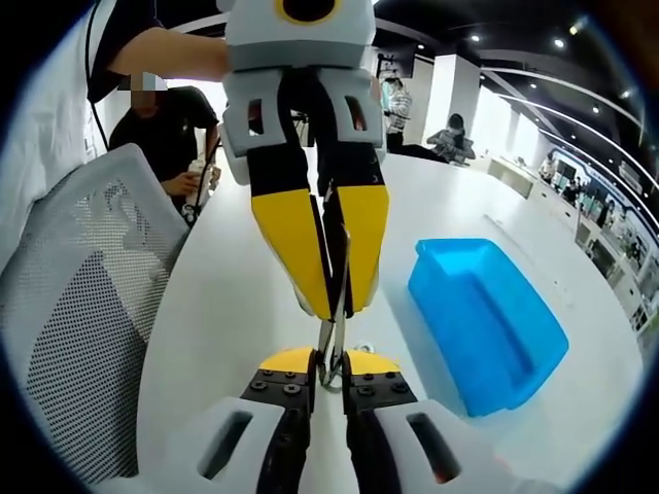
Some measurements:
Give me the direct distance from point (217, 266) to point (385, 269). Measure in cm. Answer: Roughly 18.5 cm.
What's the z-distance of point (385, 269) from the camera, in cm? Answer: About 23.7 cm from the camera.
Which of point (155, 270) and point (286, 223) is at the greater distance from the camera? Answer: Point (155, 270), it's more distant.
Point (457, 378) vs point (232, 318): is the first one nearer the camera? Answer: yes
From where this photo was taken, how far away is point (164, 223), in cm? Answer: Somewhere near 22.1 cm.
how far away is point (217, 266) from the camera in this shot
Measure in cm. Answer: Roughly 21.4 cm from the viewpoint.
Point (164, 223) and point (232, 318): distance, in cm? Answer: My estimate is 17.2 cm.
